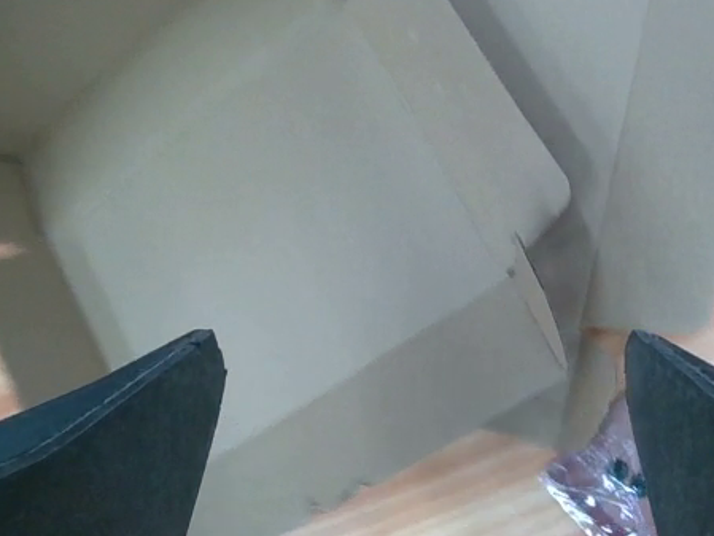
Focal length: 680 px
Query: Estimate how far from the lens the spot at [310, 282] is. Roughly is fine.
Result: Roughly 0.39 metres from the viewpoint.
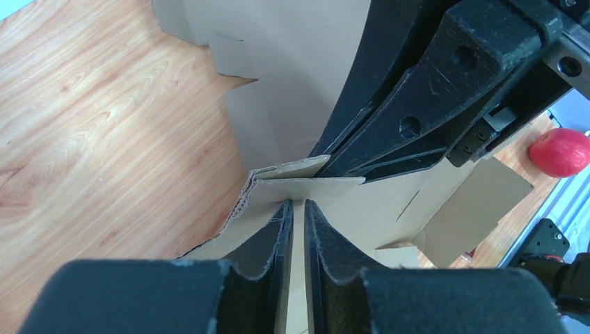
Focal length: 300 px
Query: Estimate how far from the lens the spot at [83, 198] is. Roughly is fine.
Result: Roughly 0.35 metres from the viewpoint.
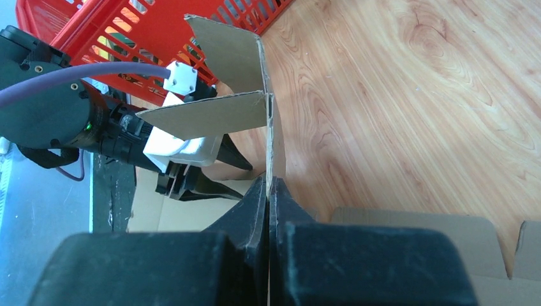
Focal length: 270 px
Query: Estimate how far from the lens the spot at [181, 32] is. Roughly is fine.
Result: Roughly 0.40 metres from the viewpoint.
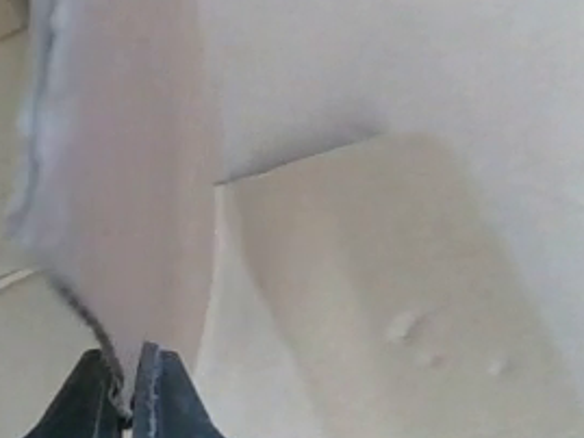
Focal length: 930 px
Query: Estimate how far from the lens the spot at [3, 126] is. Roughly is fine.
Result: Roughly 0.25 metres from the viewpoint.
